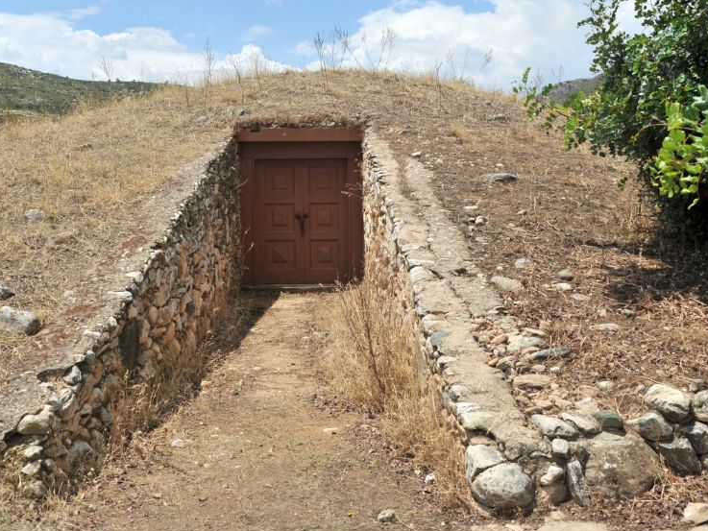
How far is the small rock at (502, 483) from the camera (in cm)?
411.3
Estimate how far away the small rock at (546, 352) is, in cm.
507.0
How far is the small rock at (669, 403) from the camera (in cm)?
449.6
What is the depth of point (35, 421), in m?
4.562
